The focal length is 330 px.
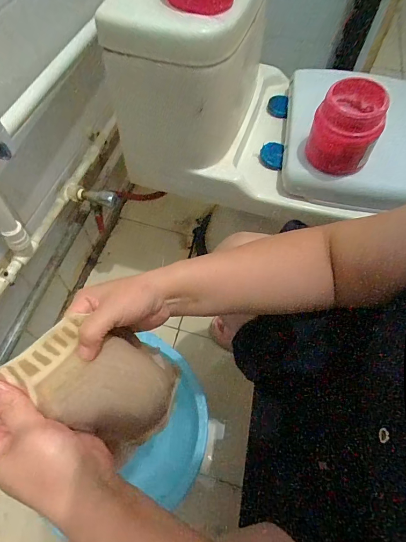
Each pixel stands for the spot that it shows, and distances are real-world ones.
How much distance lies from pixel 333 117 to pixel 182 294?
1.104ft

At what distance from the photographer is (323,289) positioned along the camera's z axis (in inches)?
14.44

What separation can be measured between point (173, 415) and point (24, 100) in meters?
0.640

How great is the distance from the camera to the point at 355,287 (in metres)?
0.382

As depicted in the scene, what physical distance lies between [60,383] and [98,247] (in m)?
0.745

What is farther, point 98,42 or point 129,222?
point 129,222

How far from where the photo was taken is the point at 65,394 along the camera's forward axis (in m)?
0.262

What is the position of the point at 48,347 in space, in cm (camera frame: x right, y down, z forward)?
(-12.7, 6.3, 27.5)

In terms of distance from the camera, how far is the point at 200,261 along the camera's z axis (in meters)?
0.348

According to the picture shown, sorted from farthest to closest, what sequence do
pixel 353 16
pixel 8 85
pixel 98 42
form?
pixel 353 16, pixel 8 85, pixel 98 42

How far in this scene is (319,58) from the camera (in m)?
0.864

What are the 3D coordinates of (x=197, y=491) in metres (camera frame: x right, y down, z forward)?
(-0.012, 0.468, 0.707)

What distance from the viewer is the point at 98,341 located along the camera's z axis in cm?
27.8

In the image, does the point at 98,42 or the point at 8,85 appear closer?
the point at 98,42

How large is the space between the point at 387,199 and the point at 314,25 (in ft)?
1.447

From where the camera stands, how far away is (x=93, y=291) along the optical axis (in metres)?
0.309

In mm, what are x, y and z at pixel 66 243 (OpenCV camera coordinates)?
(-319, -65, 780)

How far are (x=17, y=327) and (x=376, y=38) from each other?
4.020 ft

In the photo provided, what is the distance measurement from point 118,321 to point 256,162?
0.466m

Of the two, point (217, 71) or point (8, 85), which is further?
point (8, 85)

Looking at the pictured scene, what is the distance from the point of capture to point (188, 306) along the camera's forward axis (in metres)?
0.348

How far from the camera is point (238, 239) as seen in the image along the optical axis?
0.469m

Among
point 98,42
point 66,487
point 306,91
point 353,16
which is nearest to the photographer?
point 66,487
